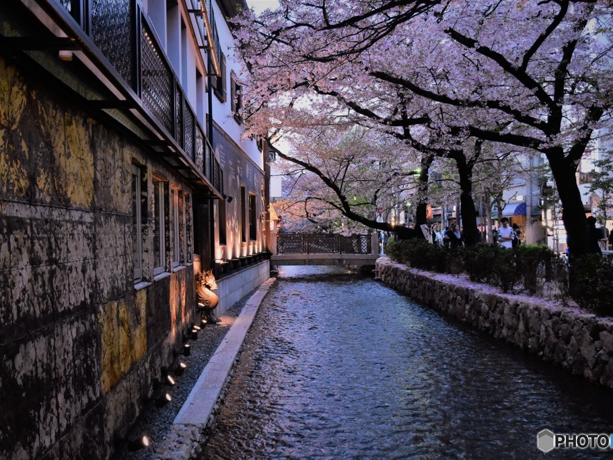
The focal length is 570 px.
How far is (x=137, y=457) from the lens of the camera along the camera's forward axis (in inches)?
179

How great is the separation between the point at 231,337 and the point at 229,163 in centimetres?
1002

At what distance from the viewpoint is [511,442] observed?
5.41m

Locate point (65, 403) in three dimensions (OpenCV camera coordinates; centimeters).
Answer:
(-153, 110, 363)

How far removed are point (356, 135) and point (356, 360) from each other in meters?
22.9

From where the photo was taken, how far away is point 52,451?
3.35 m

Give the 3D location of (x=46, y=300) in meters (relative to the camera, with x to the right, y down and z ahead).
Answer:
(-1.54, 0.42, 3.38)

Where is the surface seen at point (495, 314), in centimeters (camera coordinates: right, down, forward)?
(372, 165, 1114)

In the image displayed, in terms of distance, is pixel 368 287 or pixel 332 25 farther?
pixel 368 287

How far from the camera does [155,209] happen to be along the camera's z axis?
8.02 metres

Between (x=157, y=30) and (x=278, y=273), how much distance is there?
2173 cm

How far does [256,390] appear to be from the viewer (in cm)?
732

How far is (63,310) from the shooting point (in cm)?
365

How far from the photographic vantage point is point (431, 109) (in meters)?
18.0

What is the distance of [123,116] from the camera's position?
5064mm

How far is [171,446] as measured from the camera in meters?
4.77

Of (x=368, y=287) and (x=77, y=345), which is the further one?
(x=368, y=287)

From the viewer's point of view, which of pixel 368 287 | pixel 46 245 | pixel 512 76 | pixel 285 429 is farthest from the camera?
pixel 368 287

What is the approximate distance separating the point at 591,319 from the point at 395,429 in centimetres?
348

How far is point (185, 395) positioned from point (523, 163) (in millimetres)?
42684

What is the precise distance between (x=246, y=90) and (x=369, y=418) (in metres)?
18.2

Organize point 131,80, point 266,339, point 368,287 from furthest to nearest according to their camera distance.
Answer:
point 368,287 → point 266,339 → point 131,80

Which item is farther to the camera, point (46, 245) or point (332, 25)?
point (332, 25)
